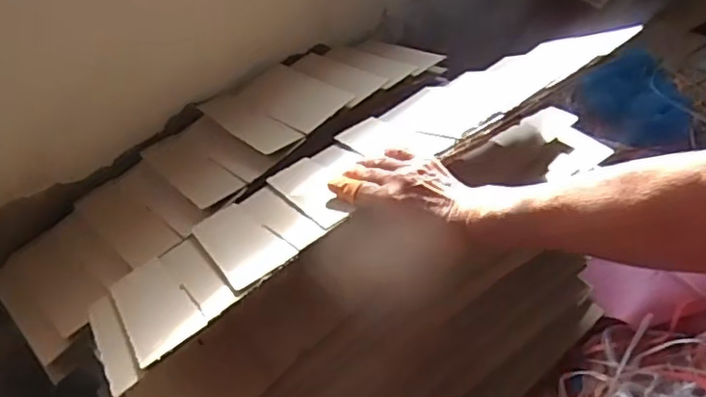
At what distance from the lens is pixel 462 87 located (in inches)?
29.61

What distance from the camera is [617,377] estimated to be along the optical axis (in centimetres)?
83.8

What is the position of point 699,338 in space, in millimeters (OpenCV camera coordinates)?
(486, 197, 858)

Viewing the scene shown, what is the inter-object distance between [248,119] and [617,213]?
48.5cm

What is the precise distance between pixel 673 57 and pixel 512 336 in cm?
93.1

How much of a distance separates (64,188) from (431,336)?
19.09 inches

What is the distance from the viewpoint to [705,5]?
1.440m

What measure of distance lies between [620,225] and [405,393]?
40.3 cm

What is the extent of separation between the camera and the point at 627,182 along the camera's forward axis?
41.9 centimetres

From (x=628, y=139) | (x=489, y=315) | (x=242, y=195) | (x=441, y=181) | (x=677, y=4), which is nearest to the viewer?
(x=441, y=181)

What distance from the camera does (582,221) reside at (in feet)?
1.462

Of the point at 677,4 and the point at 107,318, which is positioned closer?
the point at 107,318

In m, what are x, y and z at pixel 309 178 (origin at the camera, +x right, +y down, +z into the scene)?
(-0.046, -0.021, 0.646)

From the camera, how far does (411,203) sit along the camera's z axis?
1.707 ft

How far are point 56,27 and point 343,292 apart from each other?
439mm

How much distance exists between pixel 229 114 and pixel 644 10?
105.8 cm

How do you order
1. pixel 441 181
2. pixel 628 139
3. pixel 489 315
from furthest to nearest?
pixel 628 139 > pixel 489 315 > pixel 441 181

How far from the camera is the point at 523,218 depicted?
47.7 cm

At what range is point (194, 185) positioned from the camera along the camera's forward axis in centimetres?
73.2

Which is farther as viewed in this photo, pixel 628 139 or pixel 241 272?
pixel 628 139

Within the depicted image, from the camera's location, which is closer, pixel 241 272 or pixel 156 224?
pixel 241 272

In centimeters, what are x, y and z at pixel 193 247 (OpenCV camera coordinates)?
(-16.6, 5.0, 64.0)

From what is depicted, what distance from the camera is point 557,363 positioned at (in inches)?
34.81
